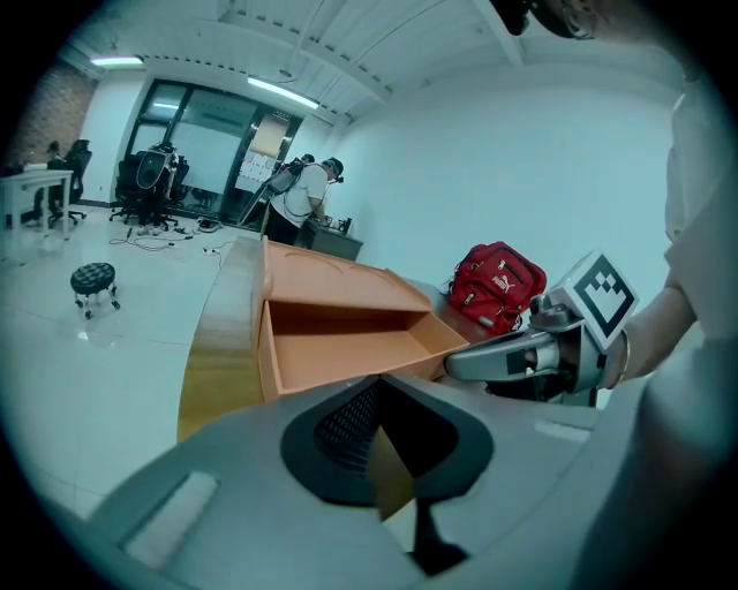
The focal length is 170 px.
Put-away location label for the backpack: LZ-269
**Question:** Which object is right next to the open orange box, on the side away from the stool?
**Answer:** A red backpack is next to the open box.

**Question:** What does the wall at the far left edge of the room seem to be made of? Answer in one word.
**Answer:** Brick

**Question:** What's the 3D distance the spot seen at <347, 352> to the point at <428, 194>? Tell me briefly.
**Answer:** Around 133.4 centimetres.

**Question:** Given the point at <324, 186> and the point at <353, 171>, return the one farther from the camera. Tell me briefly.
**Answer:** Looks like the point at <353, 171>.

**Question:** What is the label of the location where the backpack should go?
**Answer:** The backpack should go to location LZ-269.

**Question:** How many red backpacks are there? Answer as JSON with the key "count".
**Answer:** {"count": 1}

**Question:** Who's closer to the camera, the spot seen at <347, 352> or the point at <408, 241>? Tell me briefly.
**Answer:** That would be the spot seen at <347, 352>.

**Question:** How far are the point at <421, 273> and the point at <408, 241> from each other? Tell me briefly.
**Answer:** Estimated: 28.6 centimetres.

